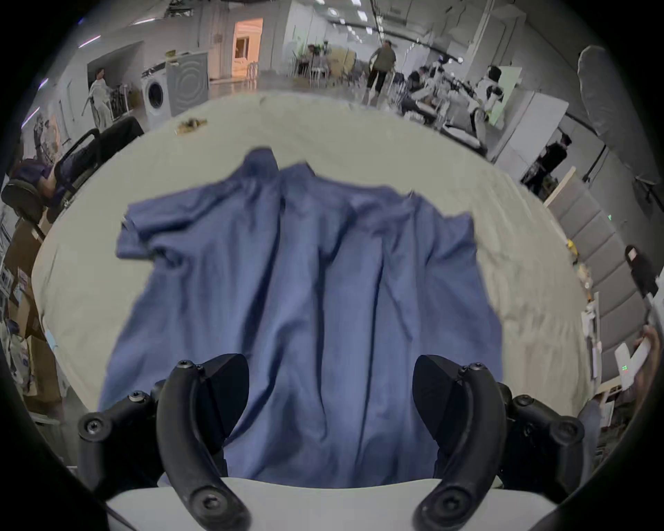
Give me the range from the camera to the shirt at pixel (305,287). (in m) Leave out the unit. 0.169
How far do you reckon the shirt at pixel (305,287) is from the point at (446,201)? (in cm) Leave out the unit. 29.9
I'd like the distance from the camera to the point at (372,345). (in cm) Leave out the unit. 15.3
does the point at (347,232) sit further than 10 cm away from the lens yes
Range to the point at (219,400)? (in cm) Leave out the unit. 6.0
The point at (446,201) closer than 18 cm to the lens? no
